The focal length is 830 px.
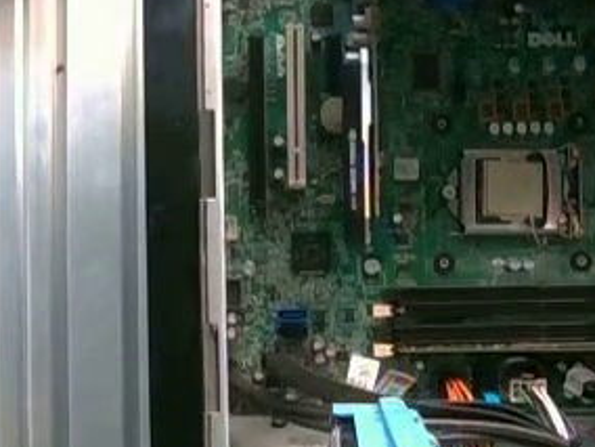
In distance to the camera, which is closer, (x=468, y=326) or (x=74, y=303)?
(x=468, y=326)

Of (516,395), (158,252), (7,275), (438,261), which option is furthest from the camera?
(7,275)

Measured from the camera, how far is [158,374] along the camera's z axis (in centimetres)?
28.9

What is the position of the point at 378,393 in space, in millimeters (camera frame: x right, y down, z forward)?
(36, 77, 368)

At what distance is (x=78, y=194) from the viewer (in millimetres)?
473

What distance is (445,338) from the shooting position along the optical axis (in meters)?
0.426

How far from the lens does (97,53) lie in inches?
18.96

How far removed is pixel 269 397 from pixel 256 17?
0.673ft

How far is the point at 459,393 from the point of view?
15.60 inches

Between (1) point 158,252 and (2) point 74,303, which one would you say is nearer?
(1) point 158,252

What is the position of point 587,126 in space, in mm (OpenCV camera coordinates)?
(157, -52, 446)

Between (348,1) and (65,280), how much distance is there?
21.9 centimetres

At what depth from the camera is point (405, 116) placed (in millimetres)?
452

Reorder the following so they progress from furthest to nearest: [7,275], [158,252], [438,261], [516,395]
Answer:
[7,275]
[438,261]
[516,395]
[158,252]

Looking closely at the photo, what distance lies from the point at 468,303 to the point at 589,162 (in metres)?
0.102

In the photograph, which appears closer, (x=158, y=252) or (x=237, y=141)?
(x=158, y=252)

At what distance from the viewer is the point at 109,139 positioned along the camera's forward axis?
1.561 ft

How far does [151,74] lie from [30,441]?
256 mm

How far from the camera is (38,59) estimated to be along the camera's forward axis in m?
0.484

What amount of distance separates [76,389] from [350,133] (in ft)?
0.699

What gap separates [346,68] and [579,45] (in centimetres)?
14.7

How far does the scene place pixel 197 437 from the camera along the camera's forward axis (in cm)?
28.6

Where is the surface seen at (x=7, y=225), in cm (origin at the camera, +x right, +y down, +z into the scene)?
(-16.2, 0.2, 47.5)
